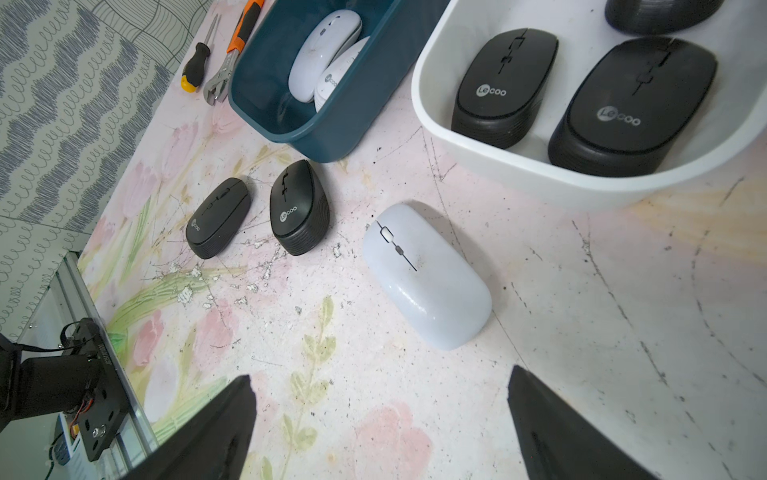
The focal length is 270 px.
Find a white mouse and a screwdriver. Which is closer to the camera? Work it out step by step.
White mouse: pixel (432, 285), depth ≈ 18.2 cm
Screwdriver: pixel (193, 74), depth ≈ 44.6 cm
Depths: 18.2 < 44.6
Closer to the camera: white mouse
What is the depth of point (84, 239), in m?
0.544
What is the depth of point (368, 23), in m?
0.311
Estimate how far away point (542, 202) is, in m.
0.188
